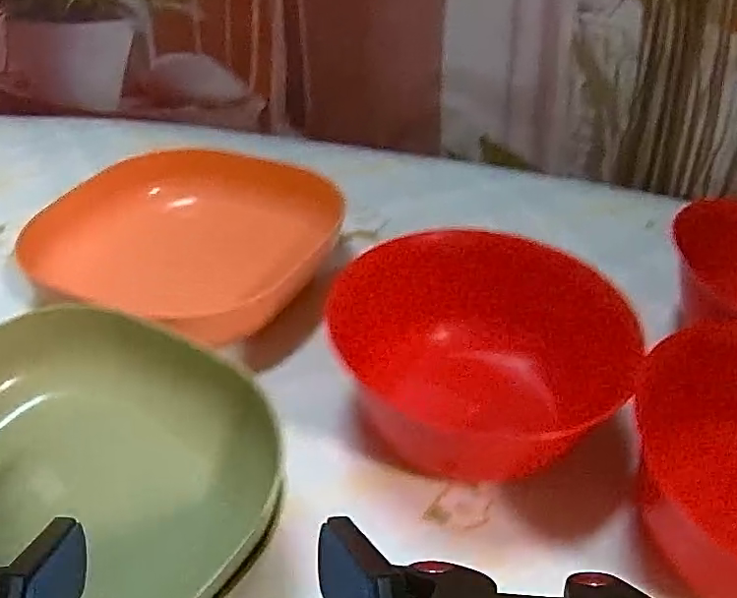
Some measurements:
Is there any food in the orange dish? No, the orange dish is empty.
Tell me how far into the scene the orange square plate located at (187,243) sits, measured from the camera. 383 millimetres, roughly.
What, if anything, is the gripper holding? The gripper does not appear to be holding anything.
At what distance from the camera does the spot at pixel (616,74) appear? Its depth is about 498 millimetres.
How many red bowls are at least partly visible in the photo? Three red bowls are at least partly visible.
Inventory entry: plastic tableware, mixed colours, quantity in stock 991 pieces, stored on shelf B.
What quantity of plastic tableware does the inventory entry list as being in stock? The inventory entry lists 991 pieces in stock.
